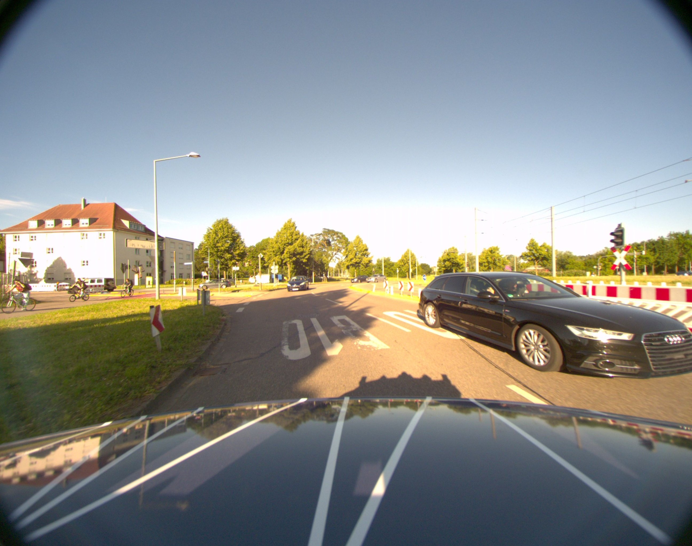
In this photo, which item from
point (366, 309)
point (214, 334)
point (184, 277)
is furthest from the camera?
point (184, 277)

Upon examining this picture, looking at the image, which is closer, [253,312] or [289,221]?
[253,312]

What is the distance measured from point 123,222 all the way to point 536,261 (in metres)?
98.6

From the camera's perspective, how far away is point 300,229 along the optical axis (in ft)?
154

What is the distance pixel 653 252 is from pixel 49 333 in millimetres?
103890

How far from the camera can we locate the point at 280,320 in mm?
8760

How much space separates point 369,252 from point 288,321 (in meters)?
53.7

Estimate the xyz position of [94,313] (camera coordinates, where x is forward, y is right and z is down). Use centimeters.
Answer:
(1058, -1101, 167)

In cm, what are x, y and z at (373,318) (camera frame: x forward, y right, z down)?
(835, 91, 148)

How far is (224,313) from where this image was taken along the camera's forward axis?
1098cm

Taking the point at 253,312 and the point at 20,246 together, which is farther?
the point at 20,246

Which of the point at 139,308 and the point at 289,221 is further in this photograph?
the point at 289,221

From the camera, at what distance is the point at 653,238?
6627 cm

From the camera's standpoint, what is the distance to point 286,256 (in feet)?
141

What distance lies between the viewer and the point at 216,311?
10.8m

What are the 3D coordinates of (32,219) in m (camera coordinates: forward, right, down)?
(52.59, -68.14, -12.24)

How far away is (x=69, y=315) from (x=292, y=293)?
12.9 meters

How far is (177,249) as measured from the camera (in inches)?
2582

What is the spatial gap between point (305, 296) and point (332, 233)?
49.4 m

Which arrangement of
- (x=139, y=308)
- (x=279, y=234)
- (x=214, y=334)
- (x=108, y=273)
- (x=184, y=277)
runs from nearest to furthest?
(x=214, y=334), (x=139, y=308), (x=279, y=234), (x=108, y=273), (x=184, y=277)

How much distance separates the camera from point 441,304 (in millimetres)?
5707

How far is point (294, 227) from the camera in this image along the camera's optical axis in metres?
45.3

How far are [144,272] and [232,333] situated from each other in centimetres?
6482
